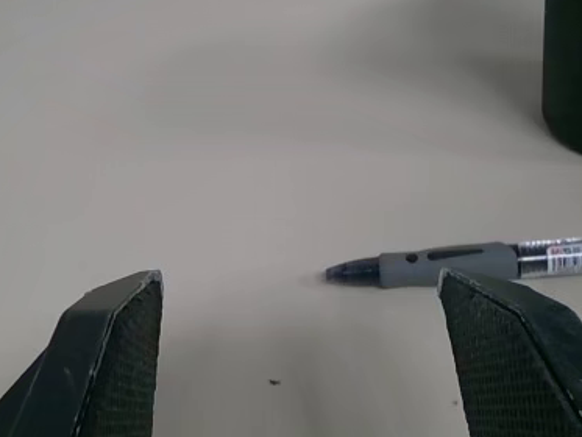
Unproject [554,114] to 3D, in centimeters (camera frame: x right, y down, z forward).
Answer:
(8.9, -3.5, 21.6)

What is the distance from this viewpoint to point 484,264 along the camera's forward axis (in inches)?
6.89

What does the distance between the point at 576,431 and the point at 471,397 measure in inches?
1.22

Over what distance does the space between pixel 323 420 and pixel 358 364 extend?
0.71 inches

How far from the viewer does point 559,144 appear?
0.21 metres

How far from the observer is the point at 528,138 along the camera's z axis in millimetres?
214

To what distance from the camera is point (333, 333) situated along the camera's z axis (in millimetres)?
167

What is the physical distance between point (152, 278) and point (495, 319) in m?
0.05

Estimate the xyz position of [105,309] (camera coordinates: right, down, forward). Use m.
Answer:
(-0.024, 0.012, 0.077)

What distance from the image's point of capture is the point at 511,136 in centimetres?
21.6

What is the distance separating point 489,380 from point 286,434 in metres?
0.07

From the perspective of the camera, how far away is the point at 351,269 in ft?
0.59

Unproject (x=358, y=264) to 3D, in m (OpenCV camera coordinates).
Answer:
(0.019, 0.013, 0.180)

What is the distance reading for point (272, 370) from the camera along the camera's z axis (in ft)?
0.53

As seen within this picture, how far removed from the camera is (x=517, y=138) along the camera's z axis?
0.21 m

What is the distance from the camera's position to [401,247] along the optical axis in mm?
187
